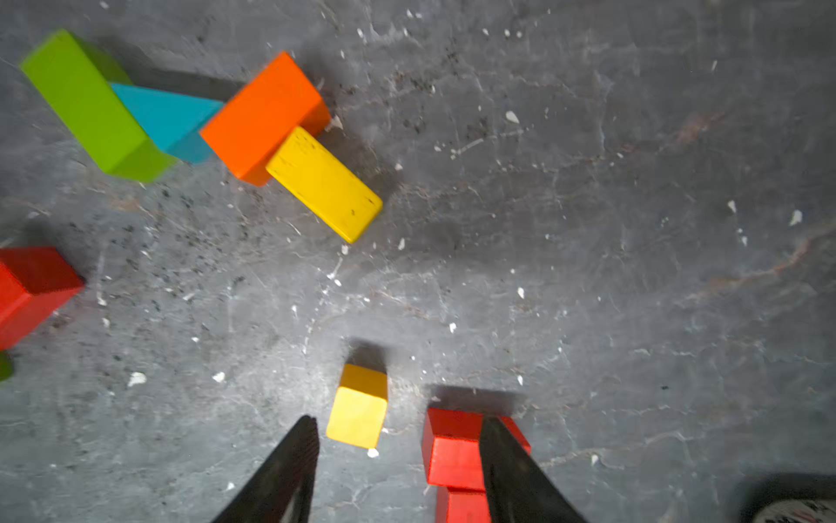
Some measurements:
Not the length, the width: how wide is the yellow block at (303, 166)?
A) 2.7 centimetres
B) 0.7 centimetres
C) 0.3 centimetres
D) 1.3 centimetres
A) 2.7 centimetres

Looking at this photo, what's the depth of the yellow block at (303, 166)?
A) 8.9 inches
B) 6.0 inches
B) 6.0 inches

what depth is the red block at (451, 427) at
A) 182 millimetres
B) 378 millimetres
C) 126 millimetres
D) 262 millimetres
A) 182 millimetres

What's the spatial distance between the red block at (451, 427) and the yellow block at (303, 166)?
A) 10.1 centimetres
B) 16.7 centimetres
B) 16.7 centimetres

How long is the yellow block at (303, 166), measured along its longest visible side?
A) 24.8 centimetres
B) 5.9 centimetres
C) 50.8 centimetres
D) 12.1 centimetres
B) 5.9 centimetres

